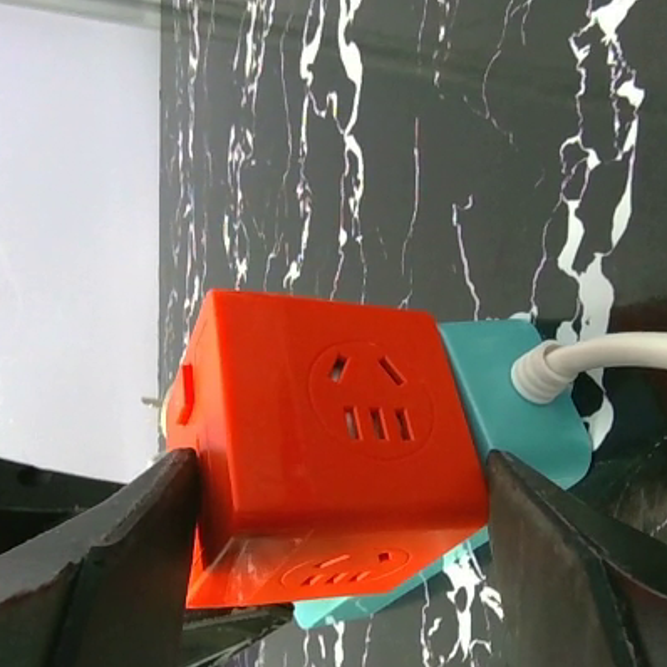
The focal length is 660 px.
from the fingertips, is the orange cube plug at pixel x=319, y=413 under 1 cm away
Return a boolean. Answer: false
